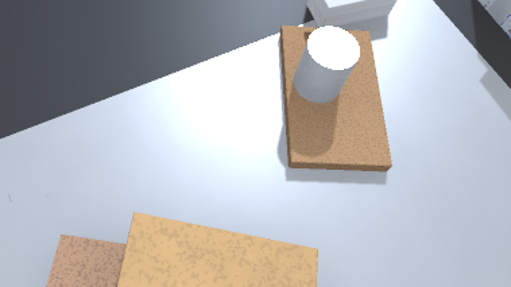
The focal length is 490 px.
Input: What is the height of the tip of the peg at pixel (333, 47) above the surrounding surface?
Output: 4.1 cm
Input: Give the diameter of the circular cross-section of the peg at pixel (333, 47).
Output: 3.5 cm
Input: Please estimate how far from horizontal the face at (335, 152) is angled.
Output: 0 degrees
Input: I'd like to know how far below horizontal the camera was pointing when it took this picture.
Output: 61 degrees
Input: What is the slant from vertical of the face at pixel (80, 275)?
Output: 90 degrees
